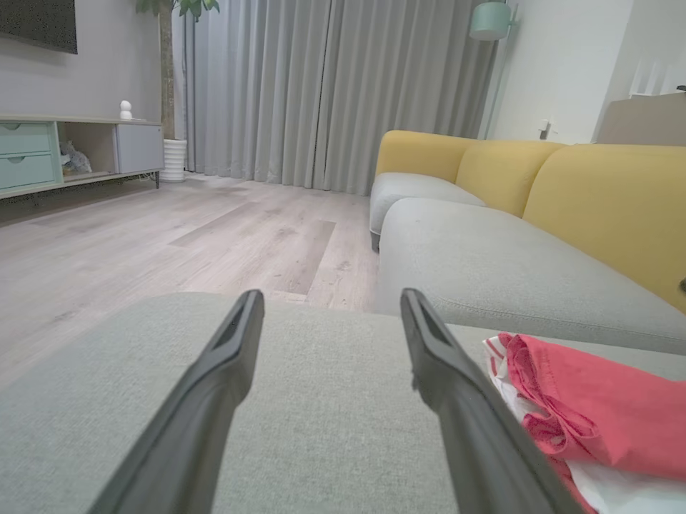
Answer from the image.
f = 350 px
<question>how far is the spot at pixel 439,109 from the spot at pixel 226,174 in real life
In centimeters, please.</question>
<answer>225.5 cm</answer>
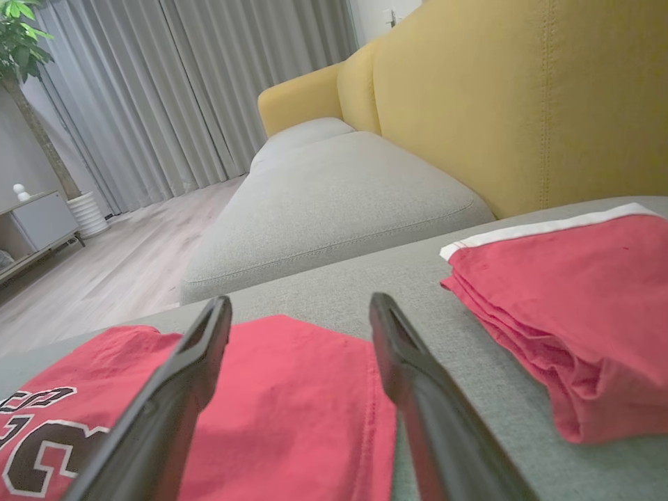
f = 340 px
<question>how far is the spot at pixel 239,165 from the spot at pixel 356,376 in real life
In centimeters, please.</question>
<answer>361.3 cm</answer>
